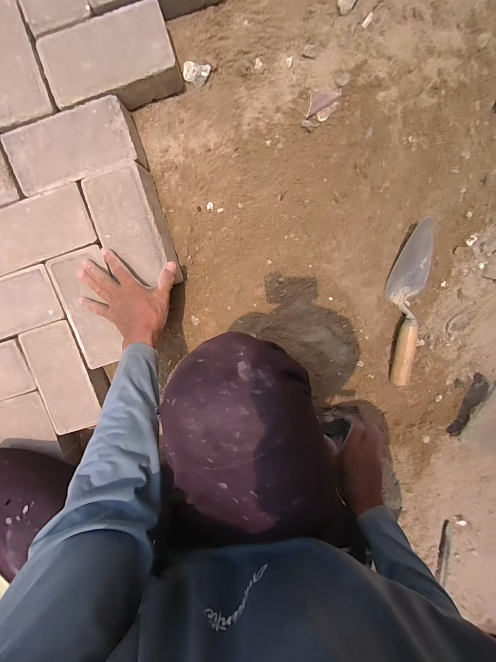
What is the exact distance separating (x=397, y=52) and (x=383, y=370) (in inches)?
23.04

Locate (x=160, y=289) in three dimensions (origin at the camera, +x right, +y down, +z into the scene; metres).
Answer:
(-0.147, -0.070, 0.477)

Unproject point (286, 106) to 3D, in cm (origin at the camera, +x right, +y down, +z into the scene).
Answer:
(7.1, -41.4, 52.6)

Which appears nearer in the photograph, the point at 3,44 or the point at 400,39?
the point at 3,44

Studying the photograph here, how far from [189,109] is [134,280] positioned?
339mm

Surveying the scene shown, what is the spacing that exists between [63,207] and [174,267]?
0.22 m

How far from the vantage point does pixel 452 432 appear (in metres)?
0.57

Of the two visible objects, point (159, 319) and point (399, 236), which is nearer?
point (159, 319)

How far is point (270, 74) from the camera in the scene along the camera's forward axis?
1.693 feet

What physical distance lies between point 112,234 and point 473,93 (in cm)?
69.5

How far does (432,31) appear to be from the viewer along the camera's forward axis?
1.669ft

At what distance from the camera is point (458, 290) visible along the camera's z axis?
55.9cm

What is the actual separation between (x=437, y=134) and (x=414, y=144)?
39 mm

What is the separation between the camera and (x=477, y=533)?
2.083ft

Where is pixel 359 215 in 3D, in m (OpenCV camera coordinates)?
(0.208, -0.216, 0.533)

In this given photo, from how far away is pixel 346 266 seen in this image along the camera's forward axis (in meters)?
0.54

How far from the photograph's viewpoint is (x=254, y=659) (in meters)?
0.19

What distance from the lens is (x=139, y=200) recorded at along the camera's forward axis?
1.579 ft

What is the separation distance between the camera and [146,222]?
1.604 feet

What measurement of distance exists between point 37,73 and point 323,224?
0.53 meters

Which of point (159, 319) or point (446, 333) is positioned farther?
point (446, 333)
